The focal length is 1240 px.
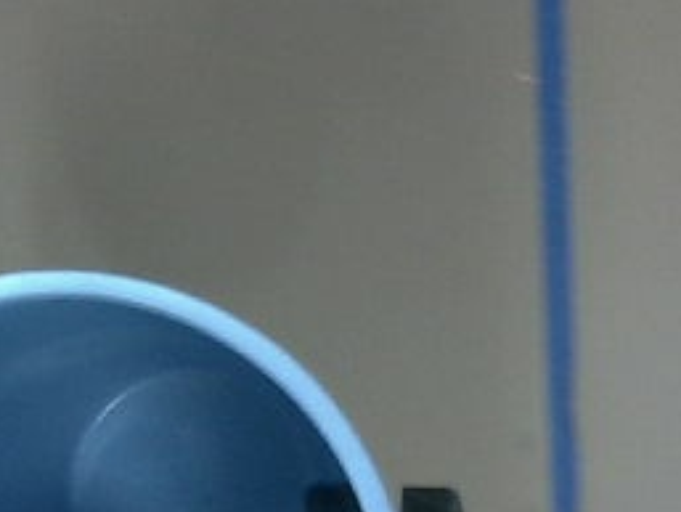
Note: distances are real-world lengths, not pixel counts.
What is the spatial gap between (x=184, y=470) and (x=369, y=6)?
147 millimetres

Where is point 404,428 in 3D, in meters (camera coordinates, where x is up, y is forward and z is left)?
(-0.048, 0.347, -0.018)

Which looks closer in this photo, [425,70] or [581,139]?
[425,70]

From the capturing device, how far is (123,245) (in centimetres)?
30.8

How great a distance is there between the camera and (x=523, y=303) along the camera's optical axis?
36.0 cm

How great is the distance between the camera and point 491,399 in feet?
1.176

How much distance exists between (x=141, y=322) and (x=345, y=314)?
0.130m

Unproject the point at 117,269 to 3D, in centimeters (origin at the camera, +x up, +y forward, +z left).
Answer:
(-0.3, 30.8, 5.6)

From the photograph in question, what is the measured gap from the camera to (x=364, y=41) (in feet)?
1.089

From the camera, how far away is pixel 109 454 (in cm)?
23.4

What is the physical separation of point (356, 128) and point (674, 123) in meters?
0.107

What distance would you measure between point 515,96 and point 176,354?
15.8 centimetres

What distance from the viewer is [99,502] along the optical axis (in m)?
0.234

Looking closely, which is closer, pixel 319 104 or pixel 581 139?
pixel 319 104

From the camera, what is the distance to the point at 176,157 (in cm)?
31.2

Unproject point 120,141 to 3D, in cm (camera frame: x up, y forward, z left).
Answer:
(2.8, 30.5, 5.4)

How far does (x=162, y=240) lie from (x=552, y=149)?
11.9cm

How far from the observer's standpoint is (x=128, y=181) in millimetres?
307

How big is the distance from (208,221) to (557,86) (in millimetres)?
113

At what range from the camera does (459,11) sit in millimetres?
344
